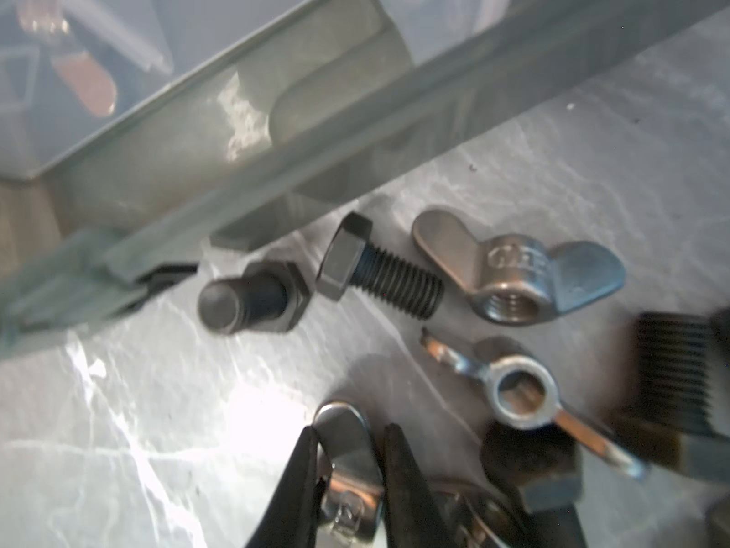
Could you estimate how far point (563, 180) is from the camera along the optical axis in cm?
9.1

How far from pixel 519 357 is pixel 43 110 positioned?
15.4cm

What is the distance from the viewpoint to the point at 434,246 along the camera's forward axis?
86mm

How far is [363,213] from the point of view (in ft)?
0.33

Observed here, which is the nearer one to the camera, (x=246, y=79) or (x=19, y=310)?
(x=19, y=310)

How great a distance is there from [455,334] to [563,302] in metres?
0.03

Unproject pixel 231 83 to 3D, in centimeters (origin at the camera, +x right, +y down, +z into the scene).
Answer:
(-4.7, -6.2, 10.3)

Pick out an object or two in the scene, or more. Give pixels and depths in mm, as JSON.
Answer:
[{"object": "silver wing nut", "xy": [340, 417], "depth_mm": 87}]

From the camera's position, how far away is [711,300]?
8.8 cm

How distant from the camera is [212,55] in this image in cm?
9.9

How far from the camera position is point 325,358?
103mm

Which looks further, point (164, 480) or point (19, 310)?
point (164, 480)

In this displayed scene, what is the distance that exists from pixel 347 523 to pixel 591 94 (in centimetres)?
13.0

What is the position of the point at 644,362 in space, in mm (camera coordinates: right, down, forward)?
(72, 21, 83)

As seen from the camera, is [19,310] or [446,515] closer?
[19,310]

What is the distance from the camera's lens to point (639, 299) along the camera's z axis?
9.0 cm

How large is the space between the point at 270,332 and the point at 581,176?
0.11 meters

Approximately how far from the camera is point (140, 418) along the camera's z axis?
11.3 cm
